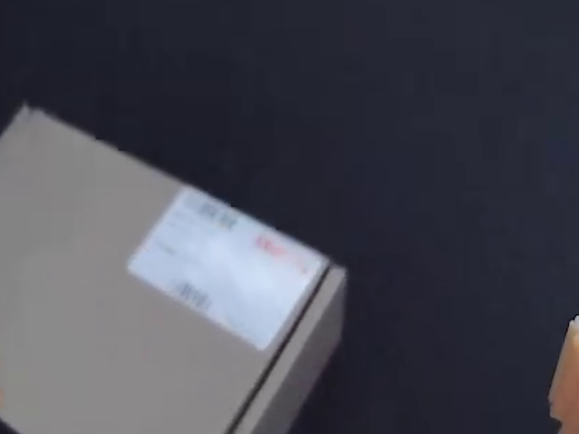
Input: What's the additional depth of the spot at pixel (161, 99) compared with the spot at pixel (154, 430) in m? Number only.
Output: 0.184
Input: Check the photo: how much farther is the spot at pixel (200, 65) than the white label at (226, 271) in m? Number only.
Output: 0.165
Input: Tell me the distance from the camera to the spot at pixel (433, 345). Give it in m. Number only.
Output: 0.392
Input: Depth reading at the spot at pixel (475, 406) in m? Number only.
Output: 0.377
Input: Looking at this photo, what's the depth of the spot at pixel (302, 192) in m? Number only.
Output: 0.435
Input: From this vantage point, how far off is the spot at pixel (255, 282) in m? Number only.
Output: 0.310
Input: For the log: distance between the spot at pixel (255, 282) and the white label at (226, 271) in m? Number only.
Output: 0.013
